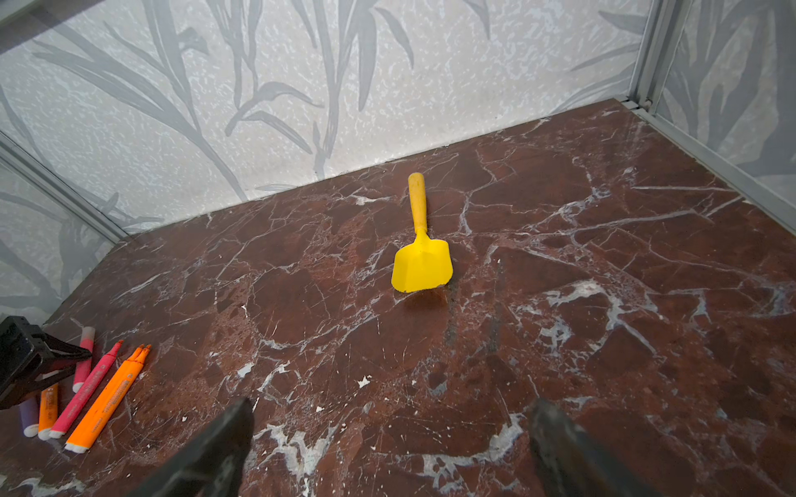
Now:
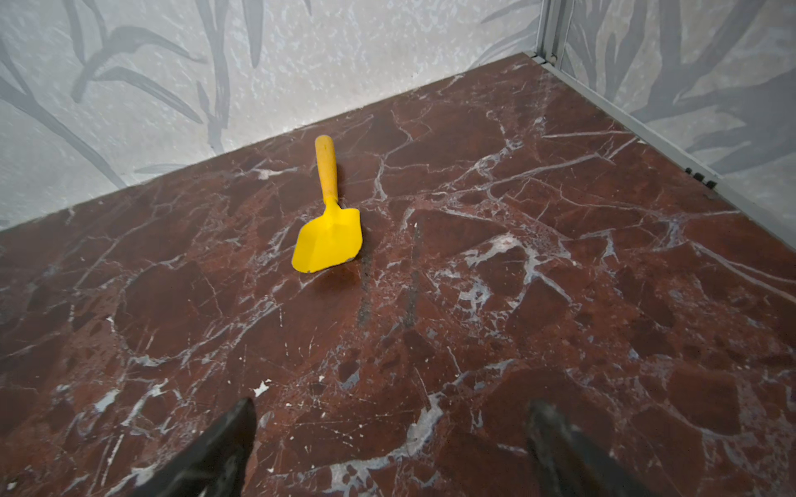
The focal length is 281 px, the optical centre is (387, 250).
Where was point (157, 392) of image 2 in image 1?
[282, 370]
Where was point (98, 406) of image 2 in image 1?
[240, 373]
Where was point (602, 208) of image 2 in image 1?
[695, 266]
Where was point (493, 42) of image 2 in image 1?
[582, 87]
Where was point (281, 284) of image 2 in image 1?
[377, 298]
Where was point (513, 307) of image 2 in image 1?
[594, 349]
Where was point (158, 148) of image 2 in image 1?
[276, 171]
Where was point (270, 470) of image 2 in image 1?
[373, 448]
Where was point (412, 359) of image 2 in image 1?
[495, 380]
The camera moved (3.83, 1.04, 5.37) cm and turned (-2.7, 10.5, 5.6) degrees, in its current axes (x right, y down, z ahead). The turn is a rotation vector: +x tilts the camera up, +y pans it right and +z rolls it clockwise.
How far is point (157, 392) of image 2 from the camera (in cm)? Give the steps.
Same point in image 1: (282, 370)
Lens distortion: small, but non-square pixels can throw off triangulation
Depth by eye ≈ 24.7 cm
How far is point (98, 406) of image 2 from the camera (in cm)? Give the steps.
Same point in image 1: (240, 373)
Lens distortion: small, but non-square pixels can throw off triangulation
Depth by eye ≈ 25.3 cm
